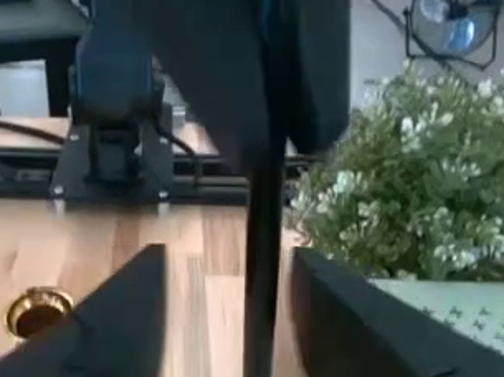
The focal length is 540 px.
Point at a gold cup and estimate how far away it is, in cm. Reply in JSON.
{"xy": [40, 308], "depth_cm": 24.8}
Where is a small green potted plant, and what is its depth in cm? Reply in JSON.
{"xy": [430, 204], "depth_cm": 31.3}
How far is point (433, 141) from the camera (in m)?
0.307
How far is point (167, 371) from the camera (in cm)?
40.1
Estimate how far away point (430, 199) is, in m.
0.313
